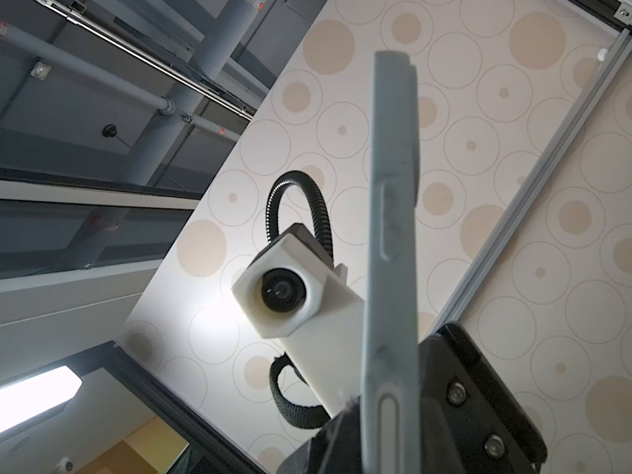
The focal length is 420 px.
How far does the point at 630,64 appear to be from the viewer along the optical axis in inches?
25.06

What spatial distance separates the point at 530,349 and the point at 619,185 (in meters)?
0.317

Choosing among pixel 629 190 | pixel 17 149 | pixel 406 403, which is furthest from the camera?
pixel 17 149

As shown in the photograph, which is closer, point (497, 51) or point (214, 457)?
point (497, 51)

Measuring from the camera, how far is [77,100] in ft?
9.474

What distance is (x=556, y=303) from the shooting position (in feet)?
2.274

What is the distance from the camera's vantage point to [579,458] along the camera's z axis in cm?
69.3

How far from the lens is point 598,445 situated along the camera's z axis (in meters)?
0.683

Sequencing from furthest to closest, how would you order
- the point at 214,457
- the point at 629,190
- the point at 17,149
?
the point at 17,149 > the point at 214,457 > the point at 629,190

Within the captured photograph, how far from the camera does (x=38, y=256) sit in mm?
2835

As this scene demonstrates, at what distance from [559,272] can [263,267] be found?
673 millimetres

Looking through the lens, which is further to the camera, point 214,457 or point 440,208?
point 214,457

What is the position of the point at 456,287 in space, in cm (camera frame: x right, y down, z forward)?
(26.1, 8.4, 74.1)

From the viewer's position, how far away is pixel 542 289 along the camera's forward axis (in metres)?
0.699

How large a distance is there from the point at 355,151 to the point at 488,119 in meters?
0.256

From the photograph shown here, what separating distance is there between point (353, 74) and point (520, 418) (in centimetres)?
70.8

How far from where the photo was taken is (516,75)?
695 millimetres

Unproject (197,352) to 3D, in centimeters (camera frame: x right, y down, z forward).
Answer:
(-21.5, 20.0, 88.5)

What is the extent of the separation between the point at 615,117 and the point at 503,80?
211 millimetres

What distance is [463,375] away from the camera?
169 millimetres

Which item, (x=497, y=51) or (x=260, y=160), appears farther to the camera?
(x=260, y=160)

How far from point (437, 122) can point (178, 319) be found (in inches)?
24.16

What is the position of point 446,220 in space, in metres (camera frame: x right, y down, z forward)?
(0.245, -0.030, 0.742)
